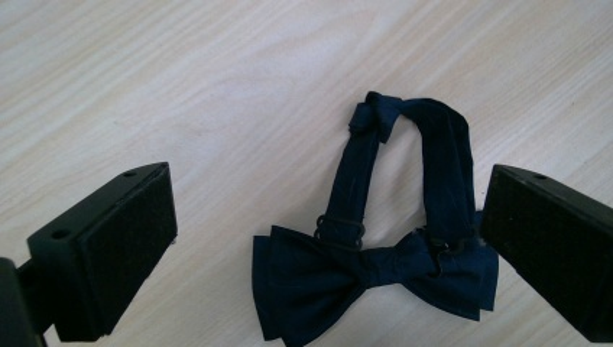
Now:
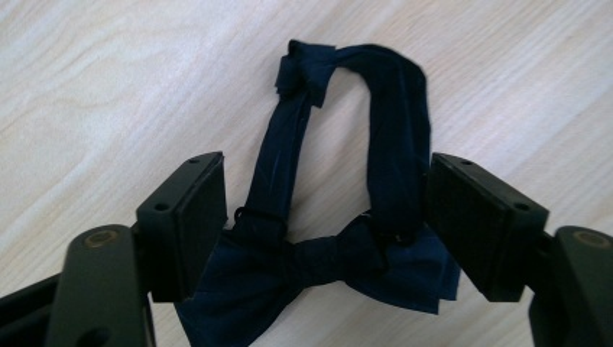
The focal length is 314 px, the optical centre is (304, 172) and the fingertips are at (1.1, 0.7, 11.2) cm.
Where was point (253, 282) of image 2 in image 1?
[329, 277]
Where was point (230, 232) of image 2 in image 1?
[312, 235]
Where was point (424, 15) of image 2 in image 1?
[462, 80]
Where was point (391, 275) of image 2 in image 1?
[441, 281]
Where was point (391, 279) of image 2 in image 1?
[441, 285]
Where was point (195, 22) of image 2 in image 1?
[289, 74]
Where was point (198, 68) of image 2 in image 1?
[288, 108]
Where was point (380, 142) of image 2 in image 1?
[435, 170]
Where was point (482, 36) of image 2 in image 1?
[506, 99]
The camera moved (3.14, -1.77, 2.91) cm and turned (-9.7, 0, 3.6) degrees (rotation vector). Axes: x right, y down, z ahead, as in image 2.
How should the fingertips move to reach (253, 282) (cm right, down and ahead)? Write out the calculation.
Match in image 1: (329, 277)
Lens distortion: small
Corrected for the turn = (329, 277) rotated by (9.7, 0, -3.6) degrees = (333, 219)
Shift in x = 333 - 253 = 80 px
Pixels from centre = 333 - 304 = 29 px
Depth = (focal length * move right - pixels from centre * move ahead) / shift = (314 * 3.14 - 29 * 2.91) / 80 = (985.96 - 84.39) / 80 = 901.57 / 80 = 11.3 cm
Right of the camera = (x - centre x) * depth / focal length = (253 - 304) * 11.3 / 314 = -1.8 cm
Down from the camera = (y - centre y) * depth / focal length = (282 - 172) * 11.3 / 314 = 4.0 cm
From the fingertips = (right, down, depth) - fingertips = (-1.8, 4.0, 11.3) - (1.1, 0.7, 11.2) = (-2.9, 3.3, 0.1) cm
Between the fingers? no
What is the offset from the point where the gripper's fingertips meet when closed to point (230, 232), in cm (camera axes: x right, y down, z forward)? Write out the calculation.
Match in image 1: (312, 235)
Lens distortion: small
Corrected for the turn = (312, 235) rotated by (9.7, 0, -3.6) degrees = (314, 180)
Shift in x = 314 - 230 = 84 px
Pixels from centre = 314 - 304 = 10 px
Depth = (focal length * move right - pixels from centre * move ahead) / shift = (314 * 3.14 - 10 * 2.91) / 84 = (985.96 - 29.1) / 84 = 956.86 / 84 = 11.4 cm
Right of the camera = (x - centre x) * depth / focal length = (230 - 304) * 11.4 / 314 = -2.7 cm
Down from the camera = (y - centre y) * depth / focal length = (232 - 172) * 11.4 / 314 = 2.2 cm
From the fingertips = (right, down, depth) - fingertips = (-2.7, 2.2, 11.4) - (1.1, 0.7, 11.2) = (-3.8, 1.5, 0.2) cm
Between the fingers? maybe
